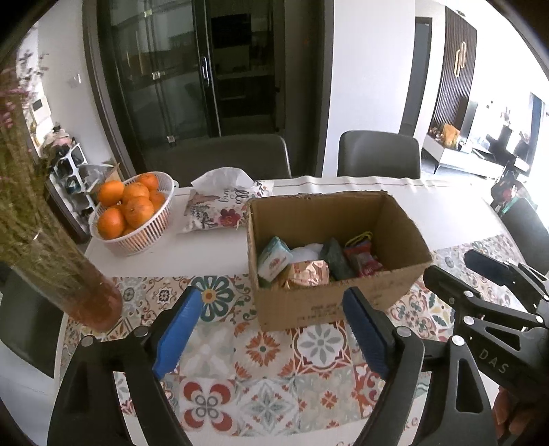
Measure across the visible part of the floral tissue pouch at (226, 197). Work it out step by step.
Physical size: about 20.1 cm
Endpoints: (188, 201), (271, 193)
Size in the image = sqrt((271 - 188)^2 + (201 - 193)^2) = 83 px
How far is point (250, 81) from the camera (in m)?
1.252
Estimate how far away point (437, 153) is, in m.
1.853
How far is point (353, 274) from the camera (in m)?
0.332
